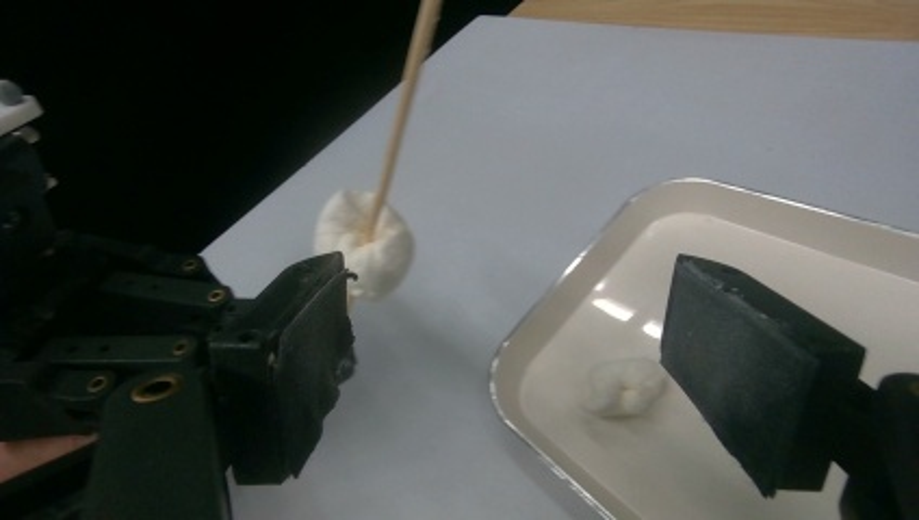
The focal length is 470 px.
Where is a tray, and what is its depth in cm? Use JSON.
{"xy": [646, 464], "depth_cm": 17.8}
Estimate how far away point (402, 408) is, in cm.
24.2
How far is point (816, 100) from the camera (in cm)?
25.1
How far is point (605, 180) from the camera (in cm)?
28.0
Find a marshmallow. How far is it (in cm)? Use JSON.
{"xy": [627, 382], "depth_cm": 19.5}
